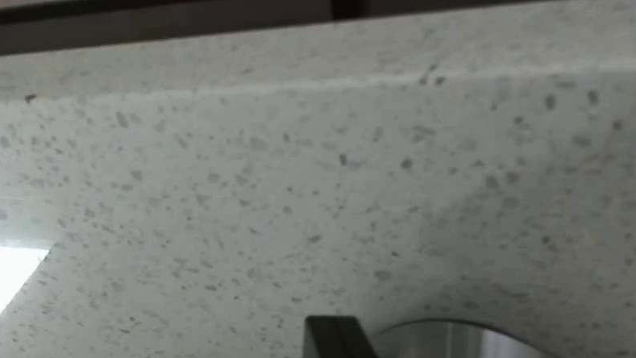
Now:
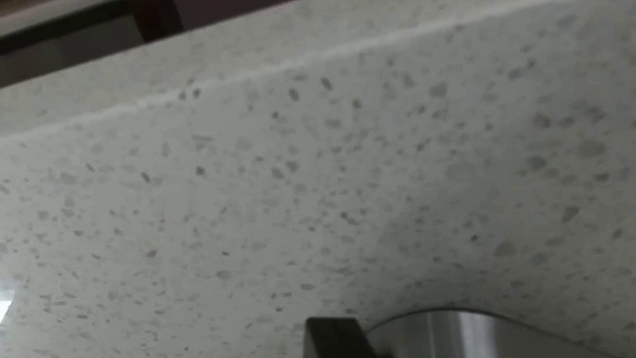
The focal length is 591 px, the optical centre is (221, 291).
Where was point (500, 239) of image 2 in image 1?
out of view
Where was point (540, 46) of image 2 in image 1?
out of view
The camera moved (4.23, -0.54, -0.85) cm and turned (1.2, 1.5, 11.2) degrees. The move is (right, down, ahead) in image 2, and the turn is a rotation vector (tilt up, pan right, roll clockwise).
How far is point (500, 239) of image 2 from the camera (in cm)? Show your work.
Match in image 1: out of view, so can't triangulate
Estimated depth ≈ 16.2 cm
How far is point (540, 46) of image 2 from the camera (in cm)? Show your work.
Match in image 1: out of view, so can't triangulate
Estimated depth ≈ 12.4 cm
